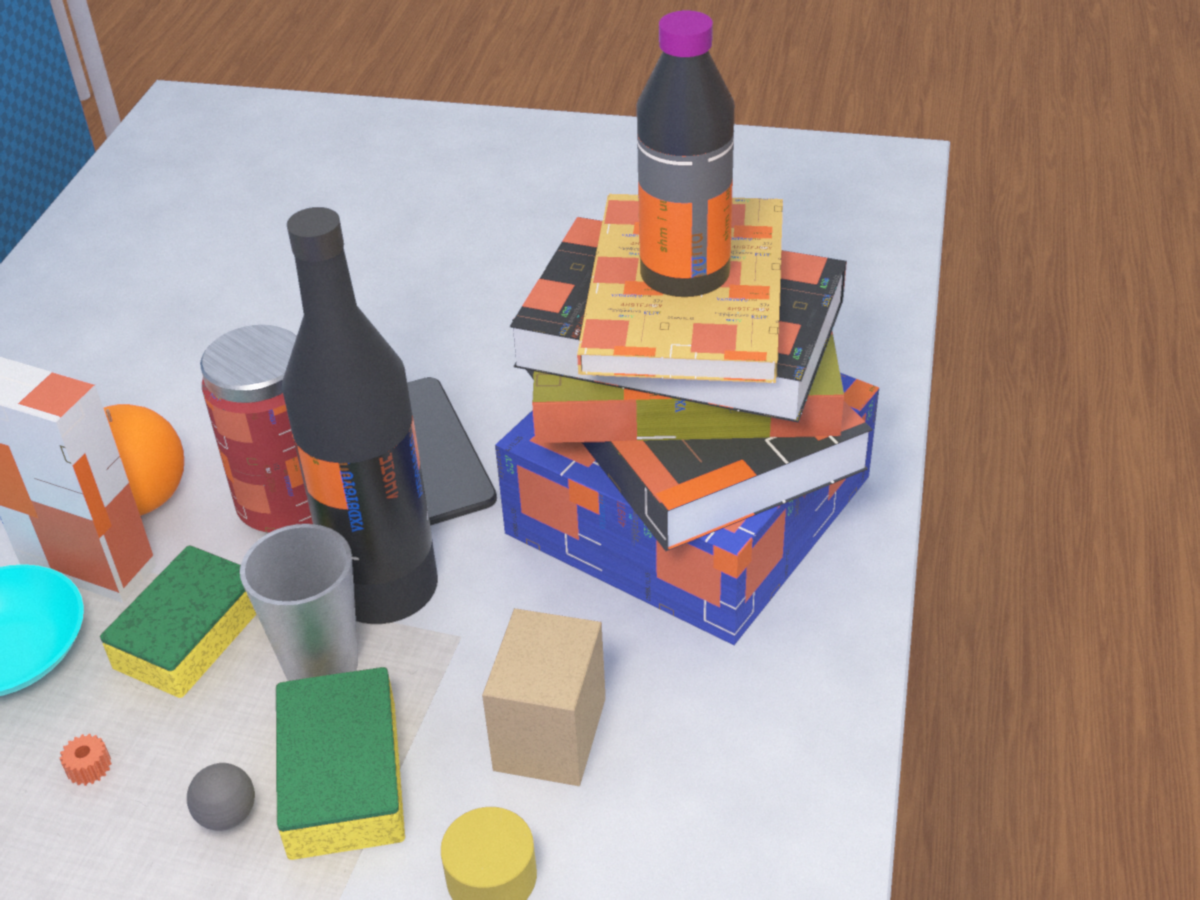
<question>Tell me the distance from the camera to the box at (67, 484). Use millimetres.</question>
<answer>approximately 976 mm</answer>
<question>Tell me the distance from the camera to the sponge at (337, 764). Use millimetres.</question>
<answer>approximately 897 mm</answer>
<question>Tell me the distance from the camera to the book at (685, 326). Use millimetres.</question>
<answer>approximately 919 mm</answer>
